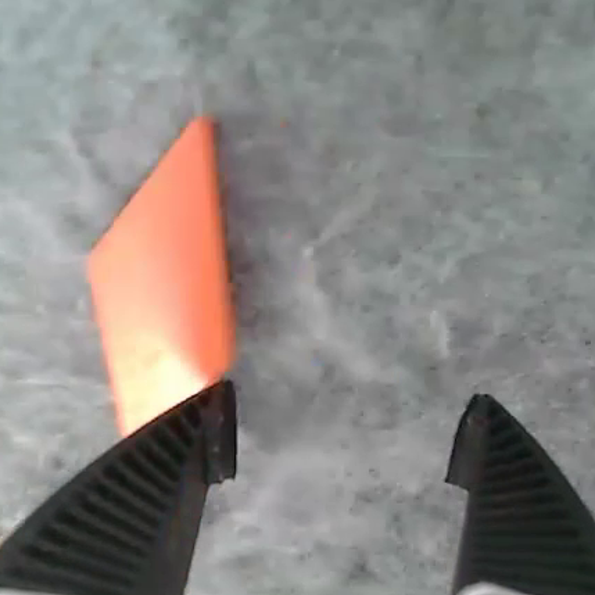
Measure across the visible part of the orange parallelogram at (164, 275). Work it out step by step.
Real span: about 2.9 cm
Edge pixels: (91, 284), (229, 269)
Span in the image = sqrt((229 - 91)^2 + (284 - 269)^2) = 139 px
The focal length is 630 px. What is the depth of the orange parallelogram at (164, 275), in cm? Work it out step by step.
Distance = focal length * real span / span in the image = 630 * 2.9 / 139 = 13.1 cm
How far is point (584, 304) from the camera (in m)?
0.121
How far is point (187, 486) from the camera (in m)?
0.102
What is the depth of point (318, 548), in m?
0.145
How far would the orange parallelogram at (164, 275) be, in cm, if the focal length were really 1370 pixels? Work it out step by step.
Distance = focal length * real span / span in the image = 1370 * 2.9 / 139 = 28.6 cm
